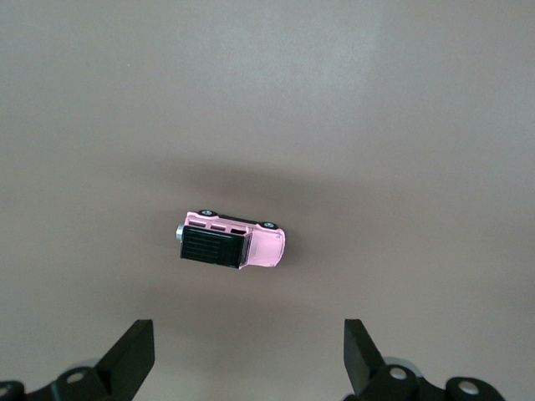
Move the jaws to point at the pink jeep toy at 233,241: how far each way?
Go 3.2 cm to the left and 0.2 cm up.
fingertips to the pink jeep toy at 233,241, forward component along the gripper's axis only?
Around 21.0 cm forward.
